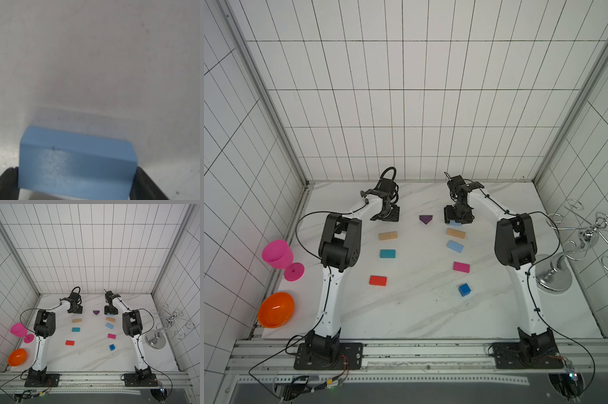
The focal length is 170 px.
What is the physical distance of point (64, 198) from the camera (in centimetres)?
11.3

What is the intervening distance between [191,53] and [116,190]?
75 millimetres

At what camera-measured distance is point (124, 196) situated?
9.5cm

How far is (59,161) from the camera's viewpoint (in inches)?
3.35

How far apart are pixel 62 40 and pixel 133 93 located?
0.04m

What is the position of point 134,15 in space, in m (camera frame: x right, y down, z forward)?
(0.016, -0.038, 0.080)

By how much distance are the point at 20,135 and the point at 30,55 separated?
0.04 meters

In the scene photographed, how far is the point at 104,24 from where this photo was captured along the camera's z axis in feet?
0.26

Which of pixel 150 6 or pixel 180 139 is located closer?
pixel 150 6

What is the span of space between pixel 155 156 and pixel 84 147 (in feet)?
0.15

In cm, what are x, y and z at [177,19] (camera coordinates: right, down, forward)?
(3.7, -3.6, 8.3)

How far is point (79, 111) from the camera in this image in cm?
9.5

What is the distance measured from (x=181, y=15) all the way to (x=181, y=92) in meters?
0.04

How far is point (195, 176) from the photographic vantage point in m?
0.12

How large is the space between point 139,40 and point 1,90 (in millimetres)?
77

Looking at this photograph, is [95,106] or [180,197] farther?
[180,197]

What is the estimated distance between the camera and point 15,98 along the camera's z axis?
0.09 metres

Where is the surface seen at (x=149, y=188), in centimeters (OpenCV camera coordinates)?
(2.1, 3.7, 8.4)

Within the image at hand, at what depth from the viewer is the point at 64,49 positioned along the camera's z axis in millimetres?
82

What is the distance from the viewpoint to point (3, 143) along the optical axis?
0.10 m

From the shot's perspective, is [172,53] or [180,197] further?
[180,197]
